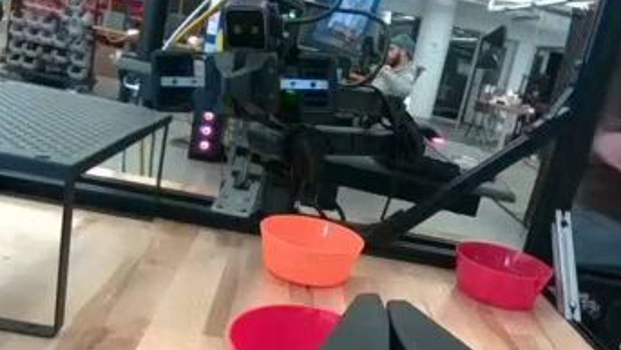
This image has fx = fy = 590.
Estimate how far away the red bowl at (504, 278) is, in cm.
65.7
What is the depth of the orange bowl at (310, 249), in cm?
61.4
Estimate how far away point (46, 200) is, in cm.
67.6
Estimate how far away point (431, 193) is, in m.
0.77
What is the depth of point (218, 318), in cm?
50.5
